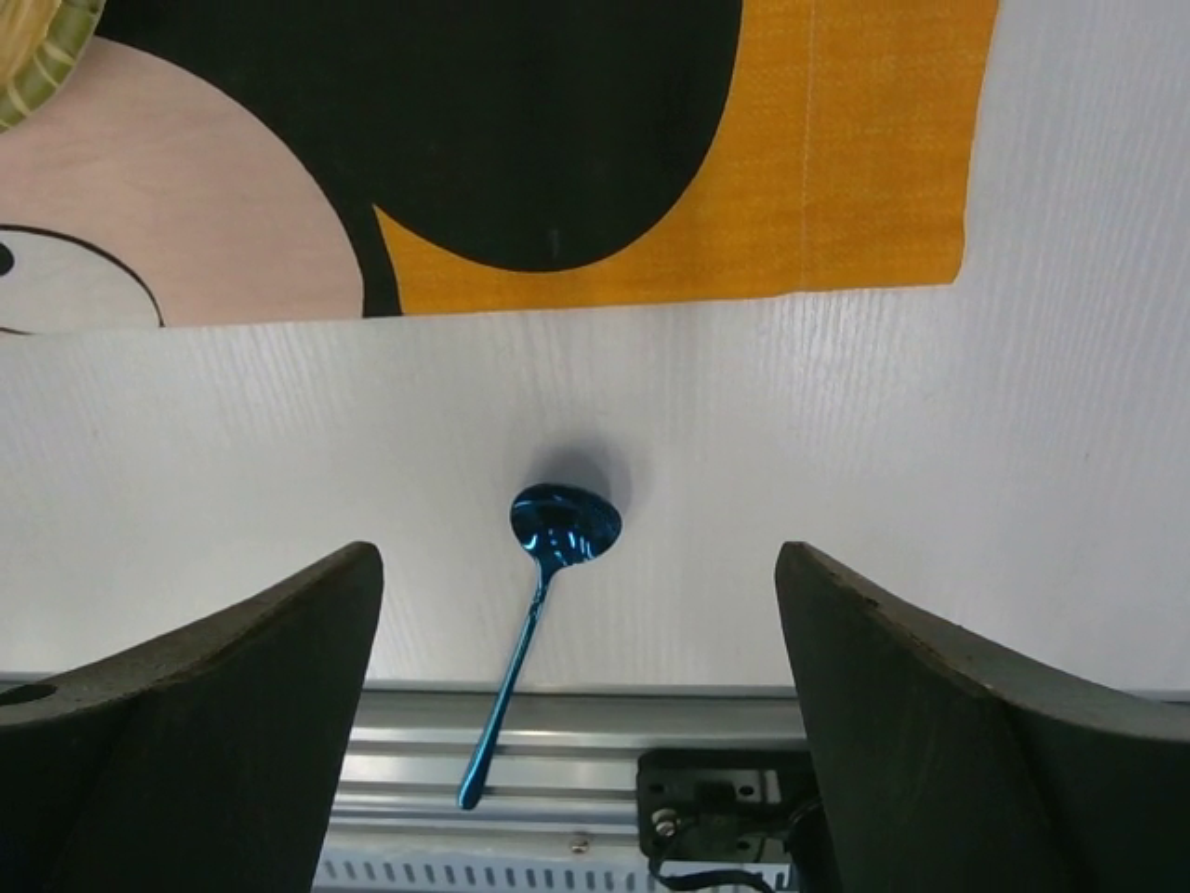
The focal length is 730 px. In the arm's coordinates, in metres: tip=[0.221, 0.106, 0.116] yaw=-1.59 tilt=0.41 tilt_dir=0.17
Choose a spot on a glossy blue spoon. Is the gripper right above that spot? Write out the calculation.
Glossy blue spoon: at (564, 525)
Going straight down, the gripper lands at: (606, 372)
Error right in the picture ≈ -0.012 m
Error up in the picture ≈ -0.048 m
Picture right, in the arm's axes = (cos(yaw), sin(yaw)) = (cos(-1.59), sin(-1.59)) = (-0.019, -1.000)
Picture up, in the arm's axes = (-sin(yaw), cos(yaw)) = (1.000, -0.019)
Move = error right * picture right + error up * picture up = -0.012 * (-0.019, -1.000) + (-0.048) * (1.000, -0.019) = (-0.048, 0.013) m
Goal = tip + move = (0.221, 0.106) + (-0.048, 0.013) = (0.173, 0.119) m
Length of the move = sqrt((-0.048)^2 + 0.013^2) = 0.050 m
Lined up (within 0.02 m)? 0.050 >= 0.02, so no
